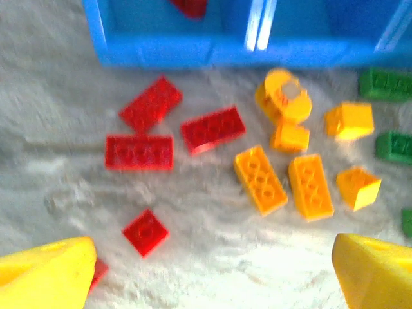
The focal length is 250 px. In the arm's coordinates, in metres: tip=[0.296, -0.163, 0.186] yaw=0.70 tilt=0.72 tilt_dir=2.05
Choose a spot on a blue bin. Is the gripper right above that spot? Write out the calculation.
Blue bin: pixel (162, 52)
Going straight down, the gripper lands at: (180, 231)
Gap right in the image ≈ -0.027 m
Gap up in the image ≈ 0.168 m
Image right, in the arm's axes = (cos(yaw), sin(yaw)) = (cos(0.70), sin(0.70)) = (0.765, 0.644)
Image up, in the arm's axes = (-sin(yaw), cos(yaw)) = (-0.644, 0.765)
Move = gap right × image right + gap up × image up = -0.027 × (0.765, 0.644) + 0.168 × (-0.644, 0.765) = (-0.129, 0.111) m
New position = tip + move = (0.296, -0.163) + (-0.129, 0.111) = (0.167, -0.052) m
Length of the move = √((-0.129)² + 0.111²) = 0.170 m
Lined up (within 0.02 m)? 0.170 ≥ 0.02, so no
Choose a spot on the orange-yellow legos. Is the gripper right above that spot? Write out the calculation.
Orange-yellow legos: pixel (310, 187)
Going straight down, the gripper lands at: (180, 231)
Gap right in the image ≈ 0.138 m
Gap up in the image ≈ 0.046 m
Image right, in the arm's axes = (cos(yaw), sin(yaw)) = (cos(0.70), sin(0.70)) = (0.765, 0.644)
Image up, in the arm's axes = (-sin(yaw), cos(yaw)) = (-0.644, 0.765)
Move = gap right × image right + gap up × image up = 0.138 × (0.765, 0.644) + 0.046 × (-0.644, 0.765) = (0.076, 0.124) m
New position = tip + move = (0.296, -0.163) + (0.076, 0.124) = (0.372, -0.039) m
Length of the move = √(0.076² + 0.124²) = 0.145 m
Lined up (within 0.02 m)? 0.145 ≥ 0.02, so no
